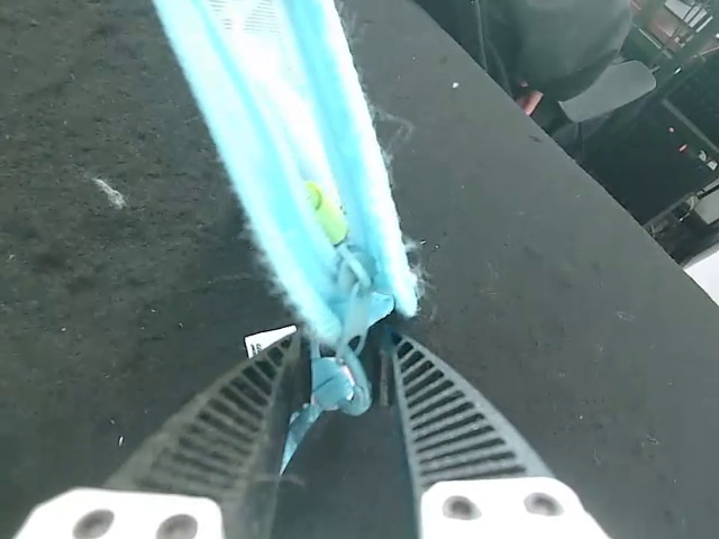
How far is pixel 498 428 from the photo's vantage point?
95 millimetres

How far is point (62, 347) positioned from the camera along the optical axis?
21.4 cm

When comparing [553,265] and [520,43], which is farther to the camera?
[520,43]

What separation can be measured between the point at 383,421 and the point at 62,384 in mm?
140

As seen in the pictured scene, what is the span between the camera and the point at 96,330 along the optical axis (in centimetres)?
22.2

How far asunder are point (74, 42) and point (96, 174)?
9.6cm

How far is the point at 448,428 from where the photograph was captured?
0.318 ft

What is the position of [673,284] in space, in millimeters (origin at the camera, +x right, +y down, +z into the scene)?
(224, 11, 375)

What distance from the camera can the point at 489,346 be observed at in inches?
11.42

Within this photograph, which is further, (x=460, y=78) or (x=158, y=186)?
(x=460, y=78)

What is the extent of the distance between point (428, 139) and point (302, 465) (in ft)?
0.774

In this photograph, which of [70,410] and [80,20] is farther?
[80,20]

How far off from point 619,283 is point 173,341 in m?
0.293

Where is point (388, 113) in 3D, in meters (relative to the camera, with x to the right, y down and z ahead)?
(0.013, -0.110, 0.358)

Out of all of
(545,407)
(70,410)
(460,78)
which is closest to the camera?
(70,410)

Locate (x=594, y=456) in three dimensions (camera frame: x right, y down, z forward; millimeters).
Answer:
(124, 103, 279)

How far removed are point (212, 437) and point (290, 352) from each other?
3.4 centimetres

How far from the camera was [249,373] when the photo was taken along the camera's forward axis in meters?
0.113

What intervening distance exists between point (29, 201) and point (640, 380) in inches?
13.93

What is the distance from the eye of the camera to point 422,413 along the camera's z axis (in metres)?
0.102

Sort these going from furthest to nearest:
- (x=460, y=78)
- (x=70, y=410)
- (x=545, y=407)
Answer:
(x=460, y=78) → (x=545, y=407) → (x=70, y=410)

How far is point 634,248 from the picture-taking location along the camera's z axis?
0.379m

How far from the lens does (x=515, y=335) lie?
11.84 inches
